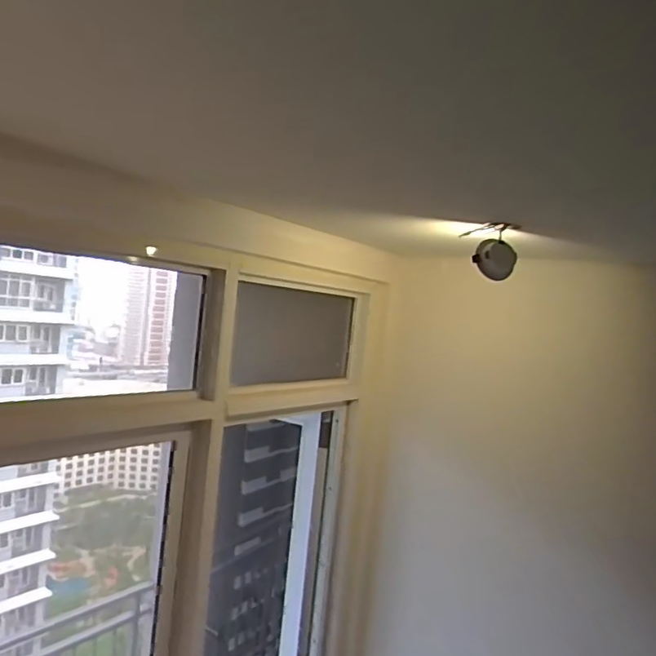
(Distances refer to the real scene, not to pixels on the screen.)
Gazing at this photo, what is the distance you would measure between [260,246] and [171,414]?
2.973 feet

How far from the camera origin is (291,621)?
6.778 feet

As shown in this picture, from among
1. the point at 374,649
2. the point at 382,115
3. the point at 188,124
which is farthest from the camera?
the point at 188,124

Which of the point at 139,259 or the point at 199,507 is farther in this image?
the point at 139,259

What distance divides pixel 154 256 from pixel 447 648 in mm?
1692

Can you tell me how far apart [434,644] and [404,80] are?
185.6 cm

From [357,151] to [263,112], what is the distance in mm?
427

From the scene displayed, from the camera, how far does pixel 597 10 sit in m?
1.121

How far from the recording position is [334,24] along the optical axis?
5.763 feet

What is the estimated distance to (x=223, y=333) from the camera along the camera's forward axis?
1.473 m

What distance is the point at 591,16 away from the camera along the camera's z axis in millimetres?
1137

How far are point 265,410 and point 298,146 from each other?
101.7 centimetres

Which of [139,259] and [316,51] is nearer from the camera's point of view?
[316,51]

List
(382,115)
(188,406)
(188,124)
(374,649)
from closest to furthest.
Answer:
(188,406), (382,115), (374,649), (188,124)

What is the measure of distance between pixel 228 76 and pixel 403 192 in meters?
0.823

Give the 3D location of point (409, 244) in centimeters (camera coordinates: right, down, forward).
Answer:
(26.9, -27.7, 182.7)

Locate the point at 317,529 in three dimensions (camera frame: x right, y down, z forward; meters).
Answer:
(-0.038, 0.752, 2.058)

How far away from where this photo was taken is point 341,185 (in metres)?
2.026

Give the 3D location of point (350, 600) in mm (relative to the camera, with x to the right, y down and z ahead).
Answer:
(83, 1015, 2047)

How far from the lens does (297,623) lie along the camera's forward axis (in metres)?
2.042

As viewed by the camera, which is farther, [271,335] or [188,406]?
[271,335]

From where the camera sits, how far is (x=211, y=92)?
2.126m

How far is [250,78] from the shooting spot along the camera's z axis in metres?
2.022
